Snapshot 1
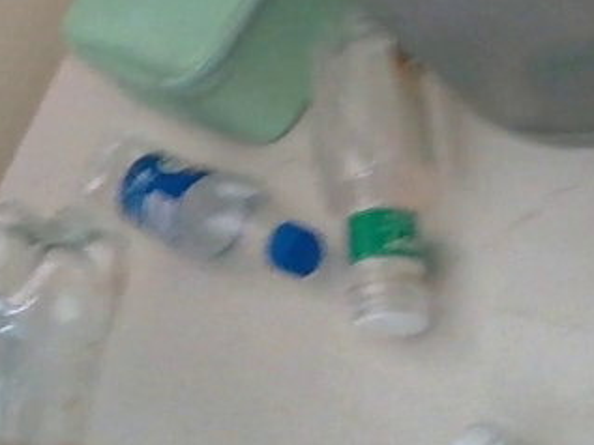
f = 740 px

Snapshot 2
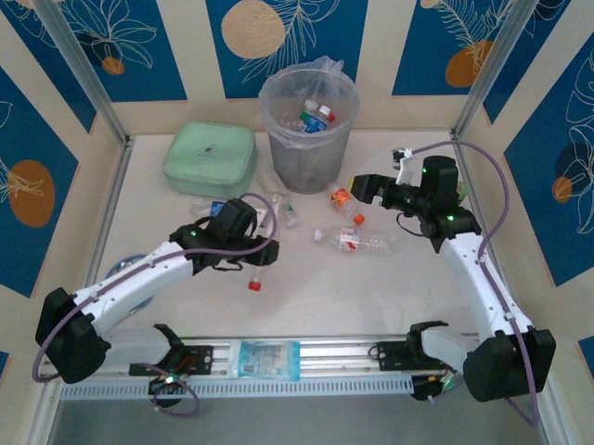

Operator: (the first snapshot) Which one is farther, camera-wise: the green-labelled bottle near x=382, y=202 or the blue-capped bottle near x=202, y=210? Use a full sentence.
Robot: Given the green-labelled bottle near x=382, y=202 and the blue-capped bottle near x=202, y=210, the farther one from the lens is the blue-capped bottle.
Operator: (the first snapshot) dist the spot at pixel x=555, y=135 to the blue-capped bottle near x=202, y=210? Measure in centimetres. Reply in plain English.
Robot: Straight-line distance, the spot at pixel x=555, y=135 to the blue-capped bottle near x=202, y=210: 21.8 centimetres.
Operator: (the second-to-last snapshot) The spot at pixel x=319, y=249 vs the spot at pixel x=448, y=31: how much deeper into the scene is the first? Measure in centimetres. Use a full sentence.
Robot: Relative to the camera, the spot at pixel x=319, y=249 is deeper than the spot at pixel x=448, y=31 by 13.7 centimetres.
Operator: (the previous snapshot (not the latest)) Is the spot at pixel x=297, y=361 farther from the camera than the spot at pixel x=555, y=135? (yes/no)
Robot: yes
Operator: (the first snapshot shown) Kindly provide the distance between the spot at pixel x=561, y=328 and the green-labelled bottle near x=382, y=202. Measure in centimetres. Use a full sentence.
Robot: The distance of the spot at pixel x=561, y=328 from the green-labelled bottle near x=382, y=202 is about 10.4 centimetres.
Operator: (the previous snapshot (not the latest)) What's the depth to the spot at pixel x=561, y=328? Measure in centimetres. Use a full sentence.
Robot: Relative to the camera, the spot at pixel x=561, y=328 sits at a depth of 35.4 centimetres.
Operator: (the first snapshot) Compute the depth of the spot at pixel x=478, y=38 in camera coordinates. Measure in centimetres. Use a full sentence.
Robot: The spot at pixel x=478, y=38 lies at roughly 29.7 centimetres from the camera.
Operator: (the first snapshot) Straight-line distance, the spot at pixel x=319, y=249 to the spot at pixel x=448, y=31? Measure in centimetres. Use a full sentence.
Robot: The distance from the spot at pixel x=319, y=249 to the spot at pixel x=448, y=31 is 17.3 centimetres.
